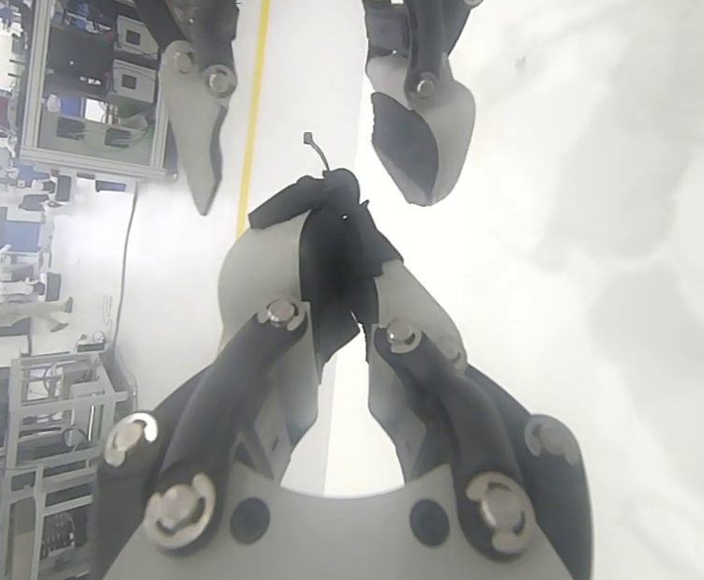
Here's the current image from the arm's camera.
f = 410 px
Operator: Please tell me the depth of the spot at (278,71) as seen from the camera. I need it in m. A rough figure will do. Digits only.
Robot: 1.88
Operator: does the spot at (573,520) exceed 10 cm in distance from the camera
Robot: No.
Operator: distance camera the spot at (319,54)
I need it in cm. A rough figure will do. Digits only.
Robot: 161
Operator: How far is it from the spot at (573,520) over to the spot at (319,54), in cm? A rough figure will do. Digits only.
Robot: 186
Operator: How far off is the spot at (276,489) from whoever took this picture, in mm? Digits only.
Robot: 69
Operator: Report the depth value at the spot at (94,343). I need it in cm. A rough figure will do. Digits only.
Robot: 456
